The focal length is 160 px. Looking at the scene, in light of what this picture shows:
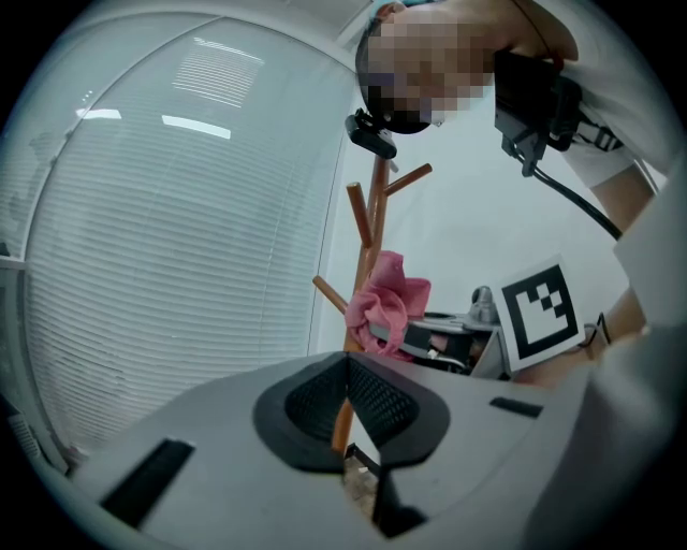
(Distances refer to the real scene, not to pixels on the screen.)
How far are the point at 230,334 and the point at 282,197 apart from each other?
1.390 feet

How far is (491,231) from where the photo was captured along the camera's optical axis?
0.853ft

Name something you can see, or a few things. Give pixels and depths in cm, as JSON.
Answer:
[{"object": "pink cloth", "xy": [386, 304], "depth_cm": 13.7}]

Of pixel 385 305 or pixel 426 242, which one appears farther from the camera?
pixel 426 242

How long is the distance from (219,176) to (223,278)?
0.935 feet

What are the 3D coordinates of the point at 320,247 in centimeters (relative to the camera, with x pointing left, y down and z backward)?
(8.0, -8.8, -53.7)

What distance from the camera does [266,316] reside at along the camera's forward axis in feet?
1.378

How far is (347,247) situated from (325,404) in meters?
0.458

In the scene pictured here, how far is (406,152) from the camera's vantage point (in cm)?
42.7

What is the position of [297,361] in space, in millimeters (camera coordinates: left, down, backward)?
(28, 53, -90)

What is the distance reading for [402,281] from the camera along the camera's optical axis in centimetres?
13.6

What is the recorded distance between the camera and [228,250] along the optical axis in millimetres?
366

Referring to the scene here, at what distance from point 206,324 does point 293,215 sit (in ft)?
1.294

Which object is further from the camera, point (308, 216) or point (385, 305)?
point (308, 216)

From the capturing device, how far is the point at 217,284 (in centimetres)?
34.5

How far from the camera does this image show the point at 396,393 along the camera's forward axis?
0.200 ft

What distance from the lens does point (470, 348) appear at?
0.301ft

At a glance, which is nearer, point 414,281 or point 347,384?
point 347,384
